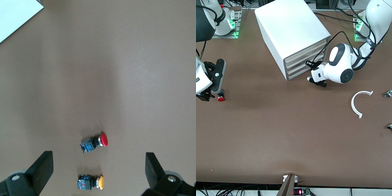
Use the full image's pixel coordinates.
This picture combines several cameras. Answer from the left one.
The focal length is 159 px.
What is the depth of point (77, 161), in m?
0.52
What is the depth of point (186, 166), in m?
0.49
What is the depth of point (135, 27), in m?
0.44
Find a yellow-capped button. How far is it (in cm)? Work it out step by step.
Location: (90, 183)
Edge pixels: (77, 182), (103, 182)
Span in pixels = 103 - 77 = 26 px
Real span: about 8.5 cm
Distance from the camera = focal length * real span / span in pixels = 159 * 8.5 / 26 = 52.0 cm
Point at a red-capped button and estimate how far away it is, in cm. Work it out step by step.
Location: (96, 142)
Edge pixels: (81, 147), (107, 138)
Span in pixels = sqrt((107 - 81)^2 + (147 - 138)^2) = 28 px
Real span: about 8.2 cm
Distance from the camera = focal length * real span / span in pixels = 159 * 8.2 / 28 = 46.6 cm
